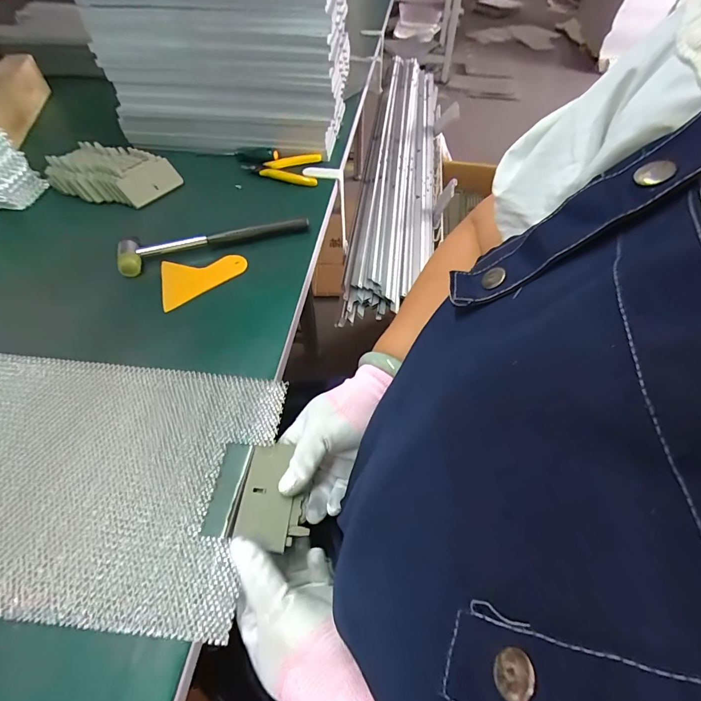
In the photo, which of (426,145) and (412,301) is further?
(426,145)

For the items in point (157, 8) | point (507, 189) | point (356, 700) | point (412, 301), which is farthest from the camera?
point (157, 8)

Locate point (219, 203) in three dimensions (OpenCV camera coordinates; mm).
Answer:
(-209, -237, 611)

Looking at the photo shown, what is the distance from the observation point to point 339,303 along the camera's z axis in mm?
660

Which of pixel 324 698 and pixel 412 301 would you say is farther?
pixel 412 301

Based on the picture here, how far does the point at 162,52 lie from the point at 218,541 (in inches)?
25.45

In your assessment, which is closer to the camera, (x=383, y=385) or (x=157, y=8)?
(x=383, y=385)

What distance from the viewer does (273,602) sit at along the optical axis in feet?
0.83

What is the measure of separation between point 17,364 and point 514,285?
0.45 meters

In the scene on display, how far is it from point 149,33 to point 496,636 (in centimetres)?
77.2

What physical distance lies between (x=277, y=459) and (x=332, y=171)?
0.46 metres

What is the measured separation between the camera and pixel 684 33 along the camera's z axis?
0.537 ft

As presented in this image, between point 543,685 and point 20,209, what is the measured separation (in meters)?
0.74

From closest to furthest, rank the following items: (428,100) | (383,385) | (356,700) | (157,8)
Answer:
(356,700) < (383,385) < (157,8) < (428,100)

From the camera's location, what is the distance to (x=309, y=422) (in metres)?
0.33

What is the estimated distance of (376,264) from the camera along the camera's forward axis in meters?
0.68

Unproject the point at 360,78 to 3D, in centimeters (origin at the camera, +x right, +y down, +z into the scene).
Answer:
(2.2, -57.5, 79.6)

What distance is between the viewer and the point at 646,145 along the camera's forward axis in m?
0.17

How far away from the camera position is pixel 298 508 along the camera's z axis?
0.32 metres

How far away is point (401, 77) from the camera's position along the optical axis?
3.782 ft

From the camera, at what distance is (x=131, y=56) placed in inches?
21.64

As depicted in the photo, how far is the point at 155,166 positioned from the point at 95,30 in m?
0.20

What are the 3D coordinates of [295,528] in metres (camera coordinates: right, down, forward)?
(-0.044, 0.142, 0.308)
